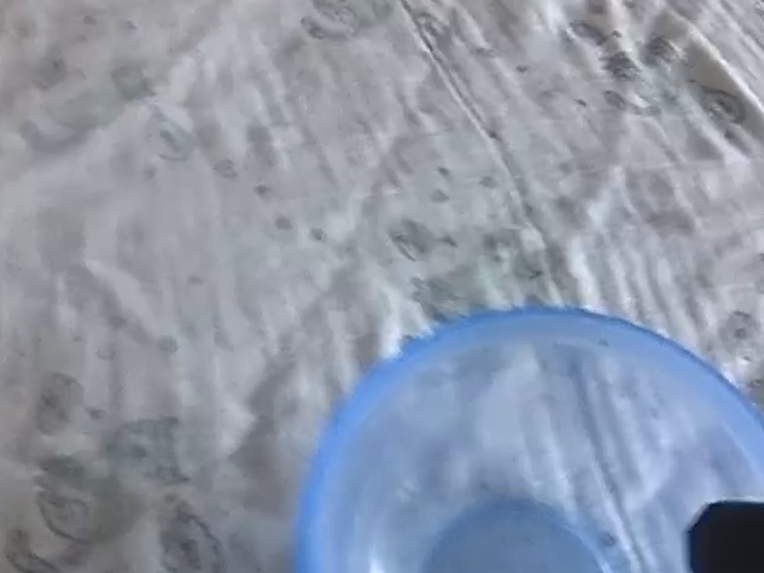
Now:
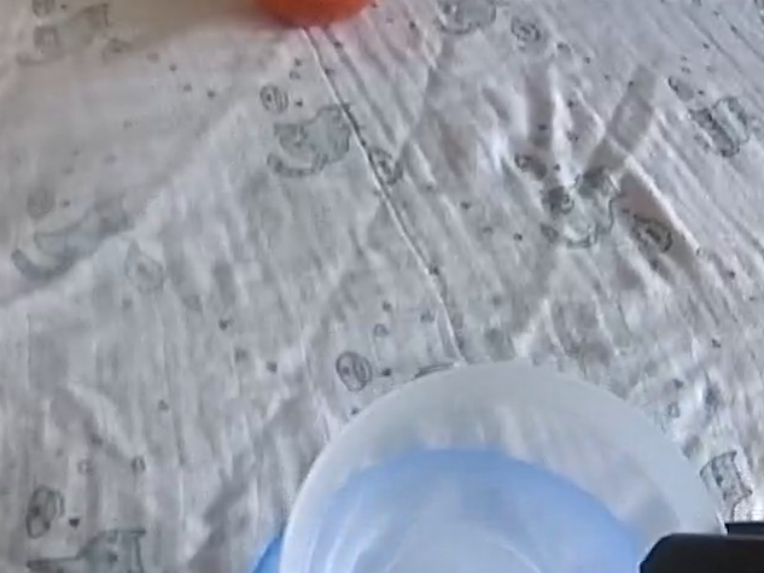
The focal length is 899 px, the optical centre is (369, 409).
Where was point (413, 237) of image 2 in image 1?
[468, 100]
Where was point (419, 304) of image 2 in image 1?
[479, 169]
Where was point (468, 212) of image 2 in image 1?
[526, 76]
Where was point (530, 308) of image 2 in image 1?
[601, 175]
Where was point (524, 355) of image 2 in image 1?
[598, 223]
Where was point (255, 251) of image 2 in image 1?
[294, 115]
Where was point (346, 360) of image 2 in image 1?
[402, 227]
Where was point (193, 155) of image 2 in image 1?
[220, 19]
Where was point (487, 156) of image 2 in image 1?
[541, 21]
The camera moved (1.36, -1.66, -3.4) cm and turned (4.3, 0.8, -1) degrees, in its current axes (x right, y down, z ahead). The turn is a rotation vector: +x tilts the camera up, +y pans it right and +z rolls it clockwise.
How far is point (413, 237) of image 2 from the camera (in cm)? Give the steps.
Match in image 1: (468, 100)
Lens distortion: too large to triangulate
Depth by eye ≈ 31.8 cm
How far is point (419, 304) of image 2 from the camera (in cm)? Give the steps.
Match in image 1: (479, 169)
Lens distortion: too large to triangulate
Depth by eye ≈ 30.2 cm
